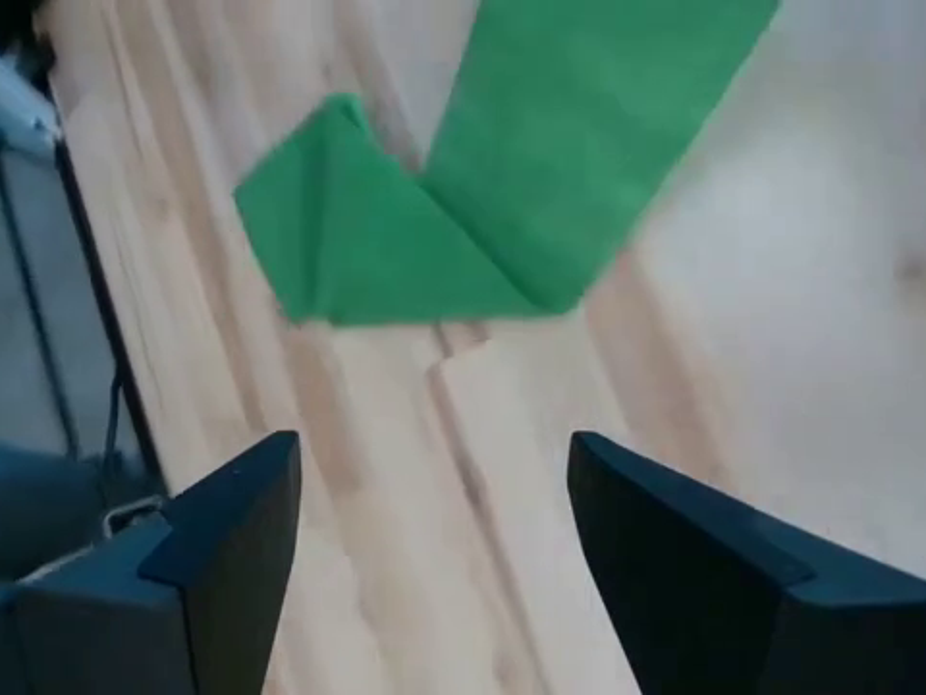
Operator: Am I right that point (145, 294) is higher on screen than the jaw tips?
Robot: Yes.
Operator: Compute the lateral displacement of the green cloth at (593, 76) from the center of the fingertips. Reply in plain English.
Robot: Looks like 7.9 cm right.
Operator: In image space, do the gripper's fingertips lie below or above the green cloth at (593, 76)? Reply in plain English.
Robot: In the image, the gripper's fingertips are below the green cloth at (593, 76).
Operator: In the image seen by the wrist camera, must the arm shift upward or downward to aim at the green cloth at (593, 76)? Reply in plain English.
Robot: Up.
